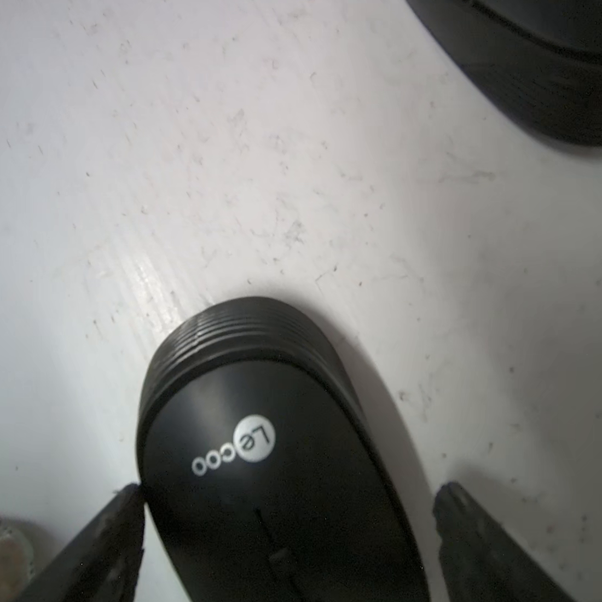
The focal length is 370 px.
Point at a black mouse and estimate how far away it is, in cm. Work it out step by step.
Location: (281, 479)
Edges: (158, 531), (373, 443)
Apparent span = √((373 - 158)² + (531 - 443)²) = 232 px
Actual span ≈ 5.4 cm
Depth = focal length × actual span / apparent span = 370 × 5.4 / 232 = 8.6 cm
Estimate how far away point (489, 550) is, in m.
0.071
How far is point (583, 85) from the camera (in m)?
0.088
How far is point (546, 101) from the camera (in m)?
0.096
